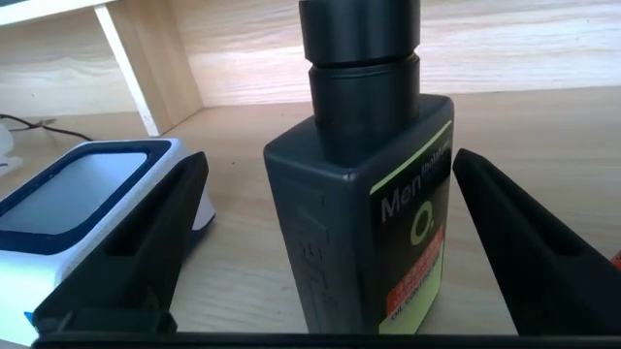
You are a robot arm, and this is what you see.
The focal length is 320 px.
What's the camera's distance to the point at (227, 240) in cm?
21.5 cm.
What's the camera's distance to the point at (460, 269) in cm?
16.8 cm.
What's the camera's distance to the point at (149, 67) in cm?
39.9 cm.
